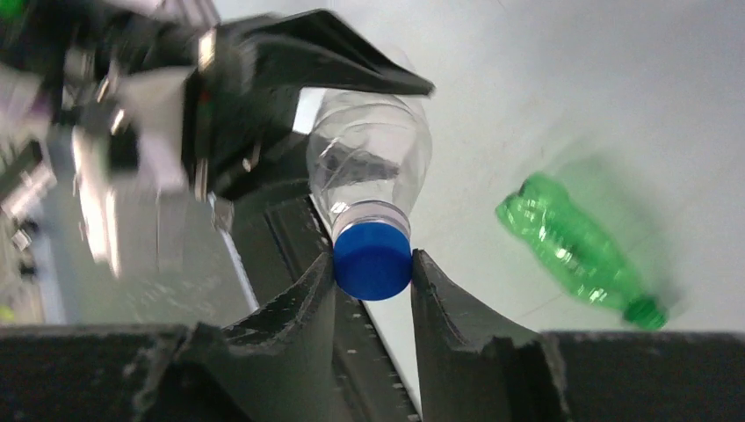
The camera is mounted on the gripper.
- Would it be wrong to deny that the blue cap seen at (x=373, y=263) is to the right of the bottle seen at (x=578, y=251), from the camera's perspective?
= no
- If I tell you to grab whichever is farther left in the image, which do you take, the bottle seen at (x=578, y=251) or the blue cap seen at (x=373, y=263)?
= the blue cap
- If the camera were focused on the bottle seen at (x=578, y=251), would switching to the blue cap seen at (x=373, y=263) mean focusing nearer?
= yes
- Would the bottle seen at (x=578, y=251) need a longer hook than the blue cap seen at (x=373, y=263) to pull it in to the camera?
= yes
